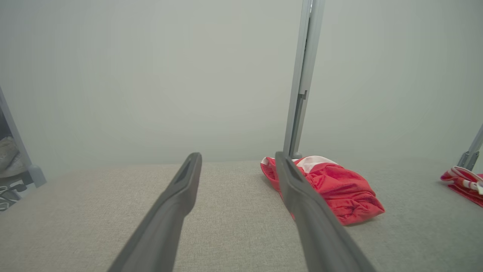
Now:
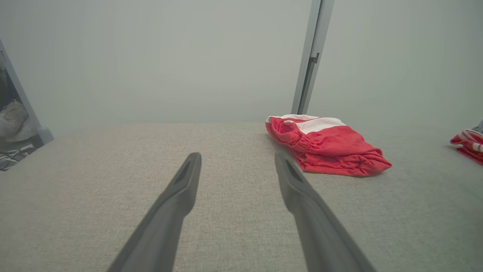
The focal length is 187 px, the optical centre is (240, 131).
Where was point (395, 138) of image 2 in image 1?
[386, 176]
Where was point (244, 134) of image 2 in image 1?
[235, 177]
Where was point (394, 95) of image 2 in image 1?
[384, 125]
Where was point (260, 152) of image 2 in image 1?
[251, 200]
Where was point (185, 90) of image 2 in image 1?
[179, 126]
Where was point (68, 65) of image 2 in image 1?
[63, 104]
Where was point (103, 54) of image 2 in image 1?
[98, 94]
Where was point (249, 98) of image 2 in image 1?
[243, 132]
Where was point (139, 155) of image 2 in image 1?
[126, 206]
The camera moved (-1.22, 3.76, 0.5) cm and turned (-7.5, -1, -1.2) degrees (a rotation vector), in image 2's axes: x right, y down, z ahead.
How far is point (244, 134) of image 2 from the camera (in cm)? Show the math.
In image 1: (235, 177)
Lens distortion: small
With the camera's turn undone = (235, 177) rotated by (7.5, 1, 1.2) degrees = (238, 152)
Shift in y = 152 - 134 = 18 px
Pixels from centre = 152 - 131 = 21 px
Depth = (focal length × move down - pixels from centre × move ahead) / shift = (187 × 3.76 - 21 × 0.5) / 18 = (703.12 - 10.5) / 18 = 692.62 / 18 = 38.5 cm
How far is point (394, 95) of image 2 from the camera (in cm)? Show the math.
In image 1: (384, 125)
Lens distortion: small
With the camera's turn undone = (384, 125) rotated by (7.5, 1, 1.2) degrees = (391, 103)
Shift in y = 103 - 95 = 8 px, too small to triangulate
Depth ≈ 76.0 cm
